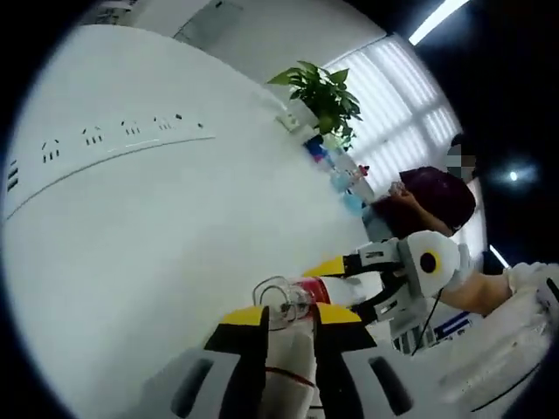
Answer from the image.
Which is closer: the plant at column 325, row 96, the surface at column 250, row 272? Answer: the surface at column 250, row 272
Using depth, how far is the plant at column 325, row 96 from the surface at column 323, row 226? Roughly is fine. Answer: 56 cm
I'm wondering how far the surface at column 268, row 77 is from the surface at column 422, row 117. Roughly is fine. Answer: 198 cm
How far is the surface at column 323, row 226 from me, looking through this camera? Roughly is fine. Answer: 36 cm
Work out how far the surface at column 227, row 292 is from the camera's viewpoint. Roughly is fine. Answer: 12 cm
